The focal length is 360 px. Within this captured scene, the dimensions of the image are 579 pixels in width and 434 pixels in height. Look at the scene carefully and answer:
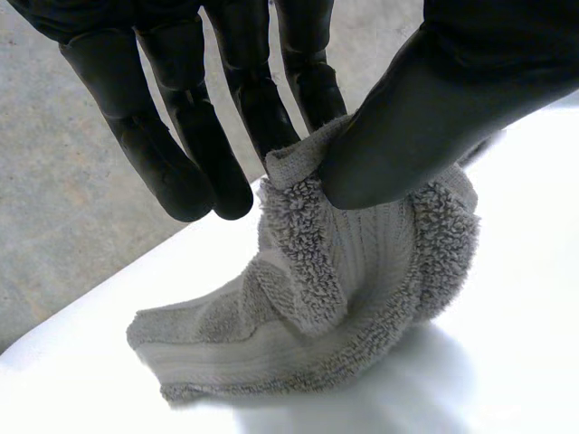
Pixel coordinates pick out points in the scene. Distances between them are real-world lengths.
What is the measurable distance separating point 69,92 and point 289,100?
0.38 metres

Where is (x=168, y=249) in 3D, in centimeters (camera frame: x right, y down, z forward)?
(-20.7, 5.0, 60.4)

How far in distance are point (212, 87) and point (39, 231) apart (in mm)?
381

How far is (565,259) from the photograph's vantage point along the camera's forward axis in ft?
0.69

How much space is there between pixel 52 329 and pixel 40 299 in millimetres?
85

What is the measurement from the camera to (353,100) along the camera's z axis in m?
0.76

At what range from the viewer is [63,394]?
36.3 centimetres

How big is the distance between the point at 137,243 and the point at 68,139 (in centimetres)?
20.5

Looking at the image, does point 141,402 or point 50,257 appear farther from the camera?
point 50,257

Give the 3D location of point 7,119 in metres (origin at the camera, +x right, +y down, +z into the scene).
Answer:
(-0.428, -0.152, 0.533)

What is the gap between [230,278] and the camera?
393mm

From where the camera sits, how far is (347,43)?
0.73 meters

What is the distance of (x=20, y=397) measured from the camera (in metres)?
0.41

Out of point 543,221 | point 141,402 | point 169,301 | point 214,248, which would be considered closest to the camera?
point 543,221

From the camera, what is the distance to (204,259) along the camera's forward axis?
48.2cm

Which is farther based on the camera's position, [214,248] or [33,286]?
[33,286]

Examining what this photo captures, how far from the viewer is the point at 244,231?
496mm
